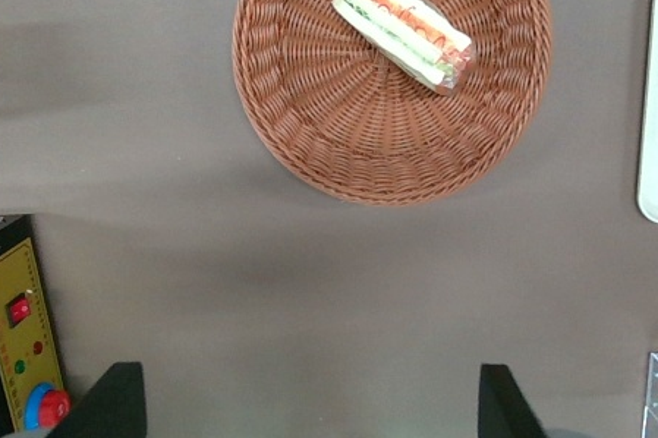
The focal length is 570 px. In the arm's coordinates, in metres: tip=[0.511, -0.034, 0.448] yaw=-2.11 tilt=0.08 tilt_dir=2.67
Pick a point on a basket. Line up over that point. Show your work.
Basket: pixel (327, 125)
Where the gripper would land: (342, 138)
Gap right in the picture ~ -0.014 m
Gap up in the picture ~ 0.014 m
Picture right, in the arm's axes = (cos(yaw), sin(yaw)) = (cos(-2.11), sin(-2.11)) = (-0.513, -0.858)
Picture up, in the arm's axes = (-sin(yaw), cos(yaw)) = (0.858, -0.513)
Move = gap right * picture right + gap up * picture up = -0.014 * (-0.513, -0.858) + 0.014 * (0.858, -0.513) = (0.019, 0.005) m
Target = tip + move = (0.511, -0.034) + (0.019, 0.005) = (0.530, -0.029) m
Distance to move = sqrt(0.019**2 + 0.005**2) = 0.01965 m
Lined up before moving (within 0.02 m)? 0.01965 < 0.02, so yes
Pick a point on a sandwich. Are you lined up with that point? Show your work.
Sandwich: pixel (402, 27)
Where the gripper would land: (342, 138)
Gap right in the picture ~ 0.054 m
Gap up in the picture ~ 0.107 m
Picture right, in the arm's axes = (cos(yaw), sin(yaw)) = (cos(-2.11), sin(-2.11)) = (-0.513, -0.858)
Picture up, in the arm's axes = (-sin(yaw), cos(yaw)) = (0.858, -0.513)
Move = gap right * picture right + gap up * picture up = 0.054 * (-0.513, -0.858) + 0.107 * (0.858, -0.513) = (0.064, -0.101) m
Target = tip + move = (0.511, -0.034) + (0.064, -0.101) = (0.575, -0.135) m
Distance to move = sqrt(0.064**2 + (-0.101)**2) = 0.120 m
Lined up (within 0.02 m)? 0.120 >= 0.02, so no
